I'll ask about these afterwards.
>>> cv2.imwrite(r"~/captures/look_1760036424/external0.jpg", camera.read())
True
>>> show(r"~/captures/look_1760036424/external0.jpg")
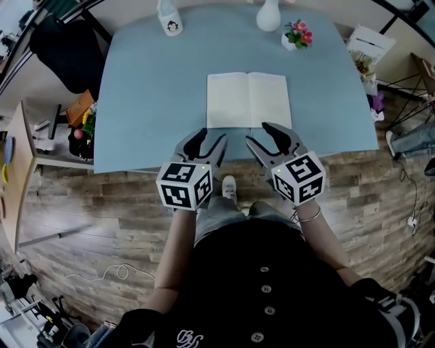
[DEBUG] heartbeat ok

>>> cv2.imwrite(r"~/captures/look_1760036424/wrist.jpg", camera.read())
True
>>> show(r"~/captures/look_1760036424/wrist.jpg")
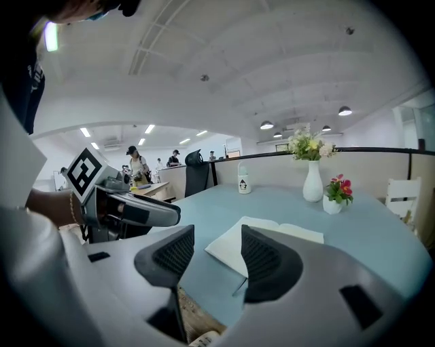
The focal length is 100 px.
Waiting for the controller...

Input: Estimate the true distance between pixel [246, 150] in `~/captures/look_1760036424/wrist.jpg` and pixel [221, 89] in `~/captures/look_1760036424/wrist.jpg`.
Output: 339 cm
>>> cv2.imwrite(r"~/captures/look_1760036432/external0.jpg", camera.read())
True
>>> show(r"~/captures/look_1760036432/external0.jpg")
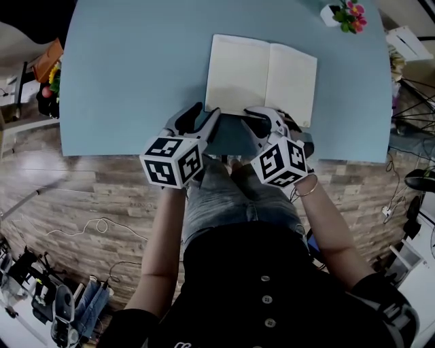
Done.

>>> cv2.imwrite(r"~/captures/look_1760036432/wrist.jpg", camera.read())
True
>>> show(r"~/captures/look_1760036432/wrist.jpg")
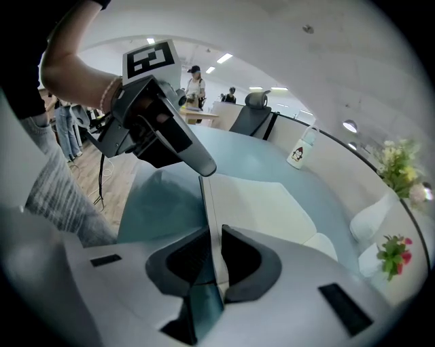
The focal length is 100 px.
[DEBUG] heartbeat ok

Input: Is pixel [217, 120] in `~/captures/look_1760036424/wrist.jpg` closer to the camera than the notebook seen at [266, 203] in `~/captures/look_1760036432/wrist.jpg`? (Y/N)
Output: N
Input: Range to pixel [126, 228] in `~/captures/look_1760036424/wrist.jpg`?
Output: 12 cm
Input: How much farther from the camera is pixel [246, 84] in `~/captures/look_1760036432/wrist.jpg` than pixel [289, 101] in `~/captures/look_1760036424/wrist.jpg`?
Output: 64 cm
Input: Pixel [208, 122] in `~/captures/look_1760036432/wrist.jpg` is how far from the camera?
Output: 170 cm
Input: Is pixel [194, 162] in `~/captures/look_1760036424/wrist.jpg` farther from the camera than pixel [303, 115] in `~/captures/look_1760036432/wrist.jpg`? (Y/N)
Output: N
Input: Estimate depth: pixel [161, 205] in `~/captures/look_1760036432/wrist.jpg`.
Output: 13 cm
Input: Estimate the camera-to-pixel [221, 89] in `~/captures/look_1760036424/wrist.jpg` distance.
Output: 285 cm
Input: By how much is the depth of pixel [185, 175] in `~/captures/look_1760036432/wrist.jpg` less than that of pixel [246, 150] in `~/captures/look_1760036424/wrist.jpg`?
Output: 529 cm
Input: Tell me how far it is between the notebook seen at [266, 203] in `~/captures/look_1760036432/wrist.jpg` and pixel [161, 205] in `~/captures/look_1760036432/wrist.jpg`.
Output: 17 cm
